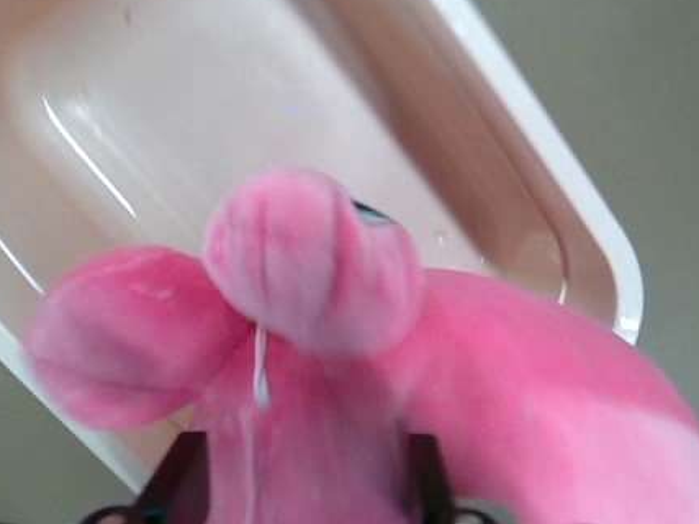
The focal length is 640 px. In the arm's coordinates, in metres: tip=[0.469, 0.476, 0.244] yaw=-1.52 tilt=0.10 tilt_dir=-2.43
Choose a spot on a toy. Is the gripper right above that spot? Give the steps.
Toy: pixel (320, 387)
Spot straight below the gripper: (312, 470)
Offset right in the image ≈ 0.002 m
Offset up in the image ≈ 0.021 m
Image right, in the arm's axes = (cos(yaw), sin(yaw)) = (cos(-1.52), sin(-1.52)) = (0.051, -0.999)
Image up, in the arm's axes = (-sin(yaw), cos(yaw)) = (0.999, 0.051)
Move = offset right · image right + offset up · image up = 0.002 · (0.051, -0.999) + 0.021 · (0.999, 0.051) = (0.021, -0.001) m
New position = tip + move = (0.469, 0.476) + (0.021, -0.001) = (0.490, 0.475) m
Distance to move = √(0.021² + (-0.001)²) = 0.021 m
Lined up (within 0.02 m)? 0.021 ≥ 0.02, so no
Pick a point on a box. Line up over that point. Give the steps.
Box: pixel (25, 59)
Spot straight below the gripper: (312, 470)
Offset right in the image ≈ -0.162 m
Offset up in the image ≈ 0.124 m
Image right, in the arm's axes = (cos(yaw), sin(yaw)) = (cos(-1.52), sin(-1.52)) = (0.051, -0.999)
Image up, in the arm's axes = (-sin(yaw), cos(yaw)) = (0.999, 0.051)
Move = offset right · image right + offset up · image up = -0.162 · (0.051, -0.999) + 0.124 · (0.999, 0.051) = (0.116, 0.168) m
New position = tip + move = (0.469, 0.476) + (0.116, 0.168) = (0.585, 0.644) m
Distance to move = √(0.116² + 0.168²) = 0.204 m
Lined up before the move (within 0.02 m)? 0.204 ≥ 0.02, so no
